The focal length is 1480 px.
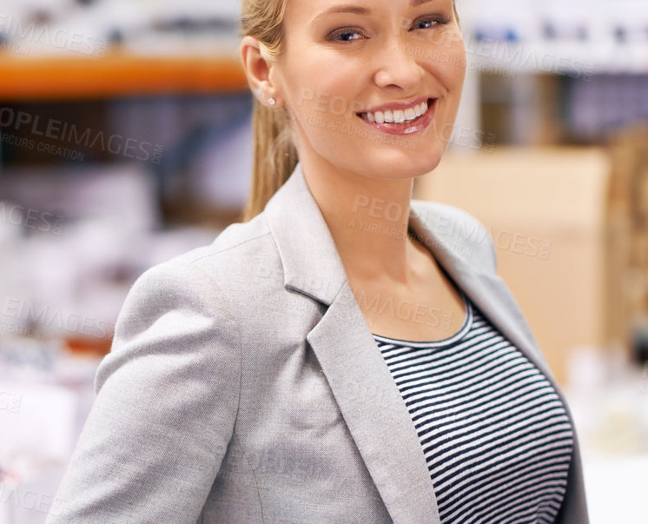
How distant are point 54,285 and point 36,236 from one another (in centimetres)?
26

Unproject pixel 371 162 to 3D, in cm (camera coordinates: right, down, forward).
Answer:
(4, -8, 126)

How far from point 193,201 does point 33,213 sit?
0.62m

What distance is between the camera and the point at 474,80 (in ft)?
14.8

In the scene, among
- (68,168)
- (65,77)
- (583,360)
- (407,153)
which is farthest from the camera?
(68,168)

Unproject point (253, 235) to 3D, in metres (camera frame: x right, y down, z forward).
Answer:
(-0.06, -0.02, 1.26)

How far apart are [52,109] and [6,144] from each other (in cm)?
22

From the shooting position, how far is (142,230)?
13.6ft

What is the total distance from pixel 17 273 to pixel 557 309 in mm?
1390

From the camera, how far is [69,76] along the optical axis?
3.64 metres

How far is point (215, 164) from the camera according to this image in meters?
4.54

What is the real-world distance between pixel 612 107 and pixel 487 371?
3.41m

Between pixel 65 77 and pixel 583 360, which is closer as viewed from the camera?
pixel 583 360

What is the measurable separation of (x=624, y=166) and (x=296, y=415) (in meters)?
3.07

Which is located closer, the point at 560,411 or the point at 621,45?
the point at 560,411

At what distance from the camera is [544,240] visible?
12.7 feet

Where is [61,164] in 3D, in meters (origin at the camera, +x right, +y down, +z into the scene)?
(-0.81, -0.30, 4.58)

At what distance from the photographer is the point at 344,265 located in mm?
1332

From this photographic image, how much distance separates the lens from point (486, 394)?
1.30 meters

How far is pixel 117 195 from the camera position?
4.10 metres

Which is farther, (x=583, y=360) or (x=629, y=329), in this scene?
(x=629, y=329)

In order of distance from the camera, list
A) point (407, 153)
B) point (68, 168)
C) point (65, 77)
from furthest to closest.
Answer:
point (68, 168) > point (65, 77) > point (407, 153)

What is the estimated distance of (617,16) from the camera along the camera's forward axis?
4172 mm
